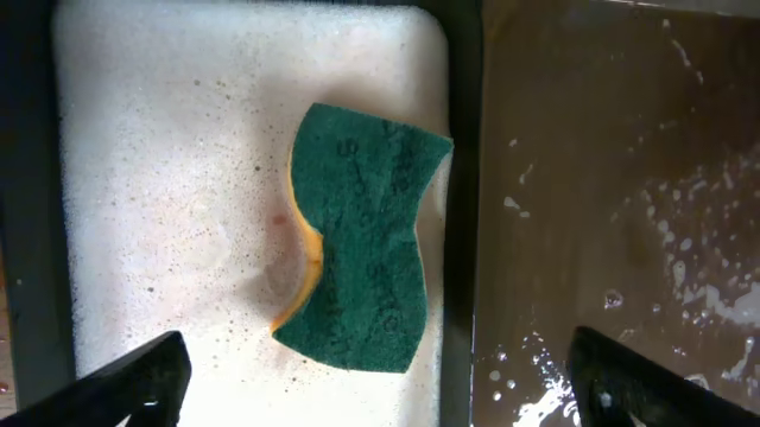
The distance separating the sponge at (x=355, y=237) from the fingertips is 8.3 centimeters.
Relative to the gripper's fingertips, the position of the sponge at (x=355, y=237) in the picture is higher.
